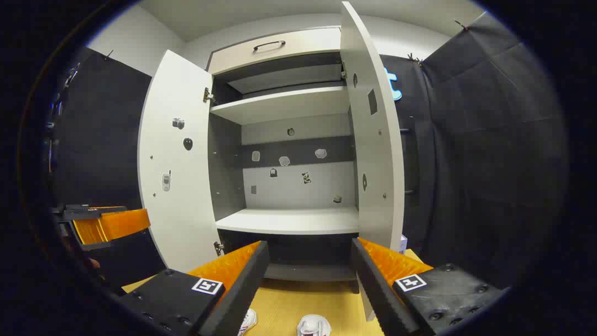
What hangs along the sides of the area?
Dark, black fabric.
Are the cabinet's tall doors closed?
No, they're open.
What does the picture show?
A fisheye view of an open white and grey cabinet with mostly empty shelves, with black and orange gripper fingers in front and dark curtains on both sides.
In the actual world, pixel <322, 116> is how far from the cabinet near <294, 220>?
48.7 centimetres
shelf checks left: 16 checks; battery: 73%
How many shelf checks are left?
There are 16 checks left.
